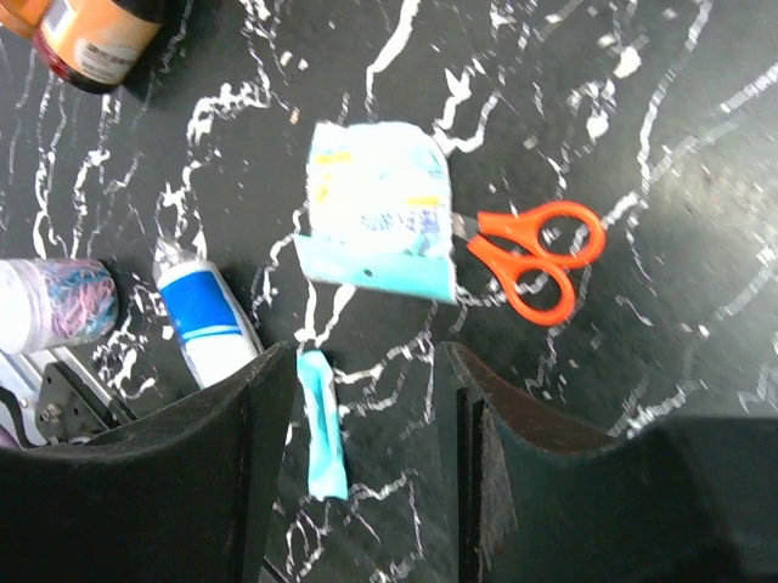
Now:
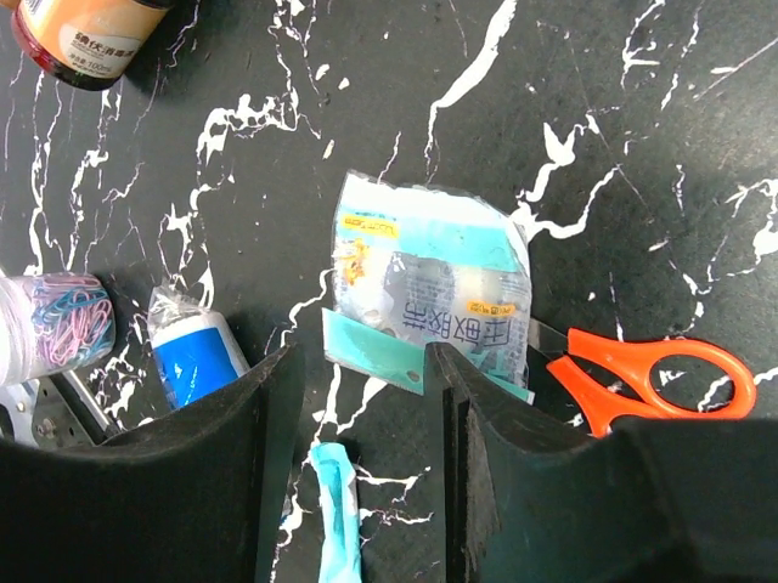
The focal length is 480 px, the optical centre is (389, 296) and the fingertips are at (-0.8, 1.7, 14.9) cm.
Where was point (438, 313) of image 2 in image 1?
[385, 215]
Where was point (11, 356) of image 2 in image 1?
[31, 322]
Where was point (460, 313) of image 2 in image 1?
[400, 210]
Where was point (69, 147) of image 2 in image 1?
[72, 152]
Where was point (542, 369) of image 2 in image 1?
[463, 249]
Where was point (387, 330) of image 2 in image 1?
[350, 240]
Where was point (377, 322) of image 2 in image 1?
[342, 235]
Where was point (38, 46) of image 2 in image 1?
[56, 58]
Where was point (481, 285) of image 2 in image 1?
[415, 186]
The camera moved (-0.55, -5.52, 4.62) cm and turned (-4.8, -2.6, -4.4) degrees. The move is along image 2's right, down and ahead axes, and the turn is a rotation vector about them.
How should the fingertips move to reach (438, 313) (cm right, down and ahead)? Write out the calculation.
Match in image 1: (385, 215)
Lens distortion: small
Without the rotation = (385, 215) rotated by (4.8, 2.6, 4.4) degrees = (415, 174)
Parallax in y = 174 - 313 = -139 px
Pixels from centre = 174 - 296 = -122 px
Depth = (focal length * move down - pixels from centre * move ahead) / parallax = (480 * (-5.52) - (-122) * 4.62) / (-139) = (-2649.6 - (-563.64)) / (-139) = -2085.96 / (-139) = 15.0 cm
Right of the camera = (x - centre x) * depth / focal length = (438 - 389) * 15.0 / 480 = 1.5 cm
Down from the camera = (y - centre y) * depth / focal length = (313 - 296) * 15.0 / 480 = 0.5 cm
From the fingertips = (right, down, depth) - fingertips = (1.5, 0.5, 15.0) - (-0.8, 1.7, 14.9) = (2.3, -1.2, 0.1) cm
Between the fingers? maybe
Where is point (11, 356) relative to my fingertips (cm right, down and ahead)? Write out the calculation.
Match in image 1: (31, 322)
Lens distortion: small
Without the rotation = (31, 322) rotated by (4.8, 2.6, 4.4) degrees = (64, 256)
Parallax in y = 256 - 356 = -100 px
Pixels from centre = 256 - 296 = -40 px
Depth = (focal length * move down - pixels from centre * move ahead) / parallax = (480 * (-5.52) - (-40) * 4.62) / (-100) = (-2649.6 - (-184.8)) / (-100) = -2464.8 / (-100) = 24.6 cm
Right of the camera: about -19.7 cm
Down from the camera: about 3.1 cm
From the fingertips = (right, down, depth) - fingertips = (-19.7, 3.1, 24.6) - (-0.8, 1.7, 14.9) = (-18.9, 1.4, 9.7) cm
Between the fingers? no
